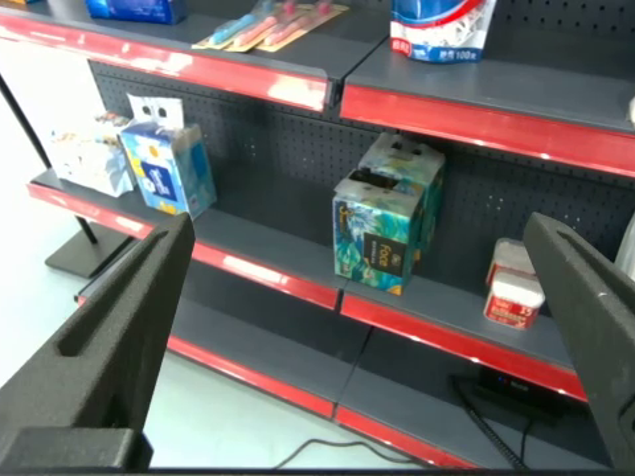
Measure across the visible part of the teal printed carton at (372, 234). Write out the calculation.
True size ≈ 20.0 cm
Edge pixels: (363, 282), (383, 176)
Size in pixels = sqrt((383 - 363)^2 + (282 - 176)^2) = 108 px
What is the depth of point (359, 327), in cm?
116.7
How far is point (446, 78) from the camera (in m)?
0.520
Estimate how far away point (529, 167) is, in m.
0.775
